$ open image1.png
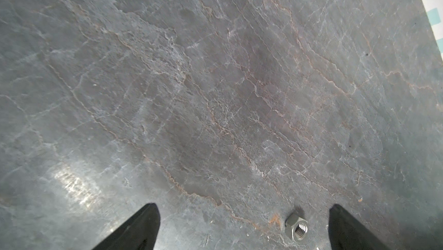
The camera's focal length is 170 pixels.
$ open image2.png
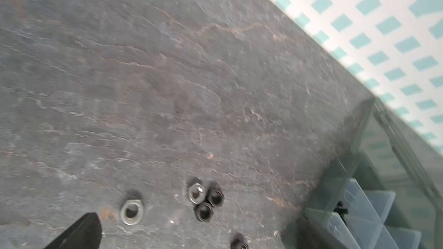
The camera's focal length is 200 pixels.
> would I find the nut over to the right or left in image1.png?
right
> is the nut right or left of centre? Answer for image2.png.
left
